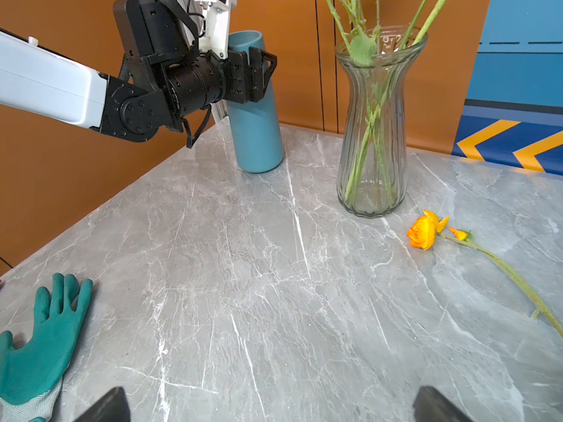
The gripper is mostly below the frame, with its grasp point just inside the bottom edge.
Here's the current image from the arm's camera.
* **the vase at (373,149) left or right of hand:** right
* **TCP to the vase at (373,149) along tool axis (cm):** 32
